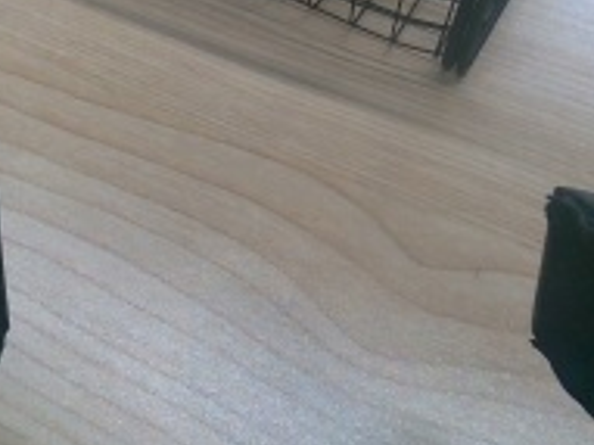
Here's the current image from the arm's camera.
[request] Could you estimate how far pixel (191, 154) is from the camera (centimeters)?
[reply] 17 centimeters
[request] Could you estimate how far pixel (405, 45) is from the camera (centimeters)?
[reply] 20 centimeters
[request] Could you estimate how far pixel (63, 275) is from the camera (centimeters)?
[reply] 15 centimeters
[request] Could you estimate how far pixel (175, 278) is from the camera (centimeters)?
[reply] 15 centimeters
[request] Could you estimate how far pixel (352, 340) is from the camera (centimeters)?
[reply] 15 centimeters
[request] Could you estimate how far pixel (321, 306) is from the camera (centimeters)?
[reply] 15 centimeters
